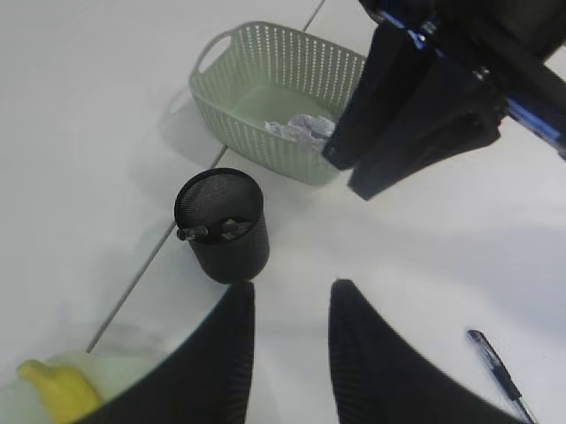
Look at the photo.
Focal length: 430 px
My fingers vs the yellow banana: how far apart, left to right?

18 cm left.

Describe the move, relative to the hand, that would put the fingertips at the pen.

20 cm right / 22 cm down / 23 cm forward.

Along the gripper frame's vertical axis, how far is the yellow banana from where the gripper points?

21 cm down.

